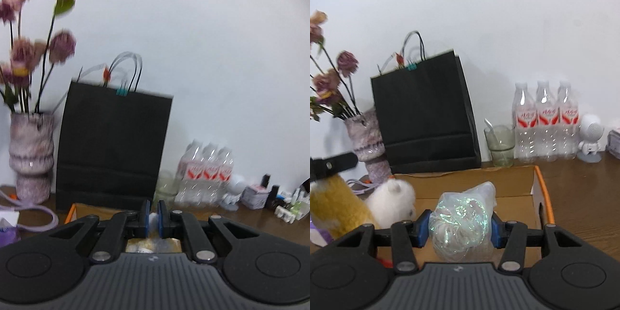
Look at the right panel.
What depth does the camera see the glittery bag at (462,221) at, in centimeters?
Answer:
10.7cm
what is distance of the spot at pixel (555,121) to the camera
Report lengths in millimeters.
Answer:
421mm
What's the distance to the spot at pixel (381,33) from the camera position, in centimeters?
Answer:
43.7cm
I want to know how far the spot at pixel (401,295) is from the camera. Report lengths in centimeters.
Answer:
3.7cm
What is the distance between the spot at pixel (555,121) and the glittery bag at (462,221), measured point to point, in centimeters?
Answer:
41.6cm
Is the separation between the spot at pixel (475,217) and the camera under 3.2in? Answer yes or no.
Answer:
No
